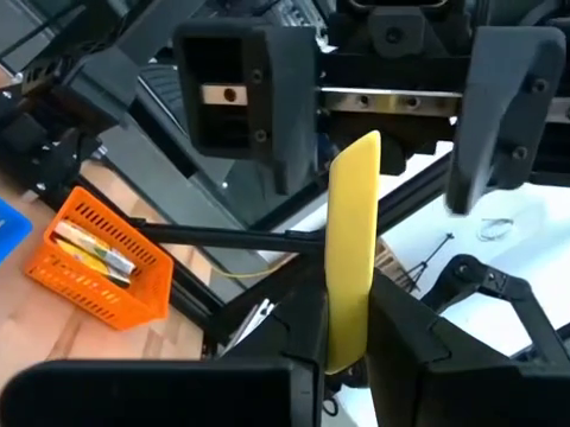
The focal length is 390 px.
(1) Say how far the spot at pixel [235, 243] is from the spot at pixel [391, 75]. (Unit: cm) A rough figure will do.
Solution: around 40 cm
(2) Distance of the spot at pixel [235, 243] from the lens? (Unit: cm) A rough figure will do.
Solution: around 54 cm
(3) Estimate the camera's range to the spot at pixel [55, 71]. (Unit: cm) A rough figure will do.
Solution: around 43 cm
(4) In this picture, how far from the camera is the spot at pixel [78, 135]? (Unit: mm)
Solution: around 505 mm
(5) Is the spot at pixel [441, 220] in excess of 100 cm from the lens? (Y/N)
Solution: Y
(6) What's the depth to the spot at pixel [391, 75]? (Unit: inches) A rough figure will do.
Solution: around 7 in
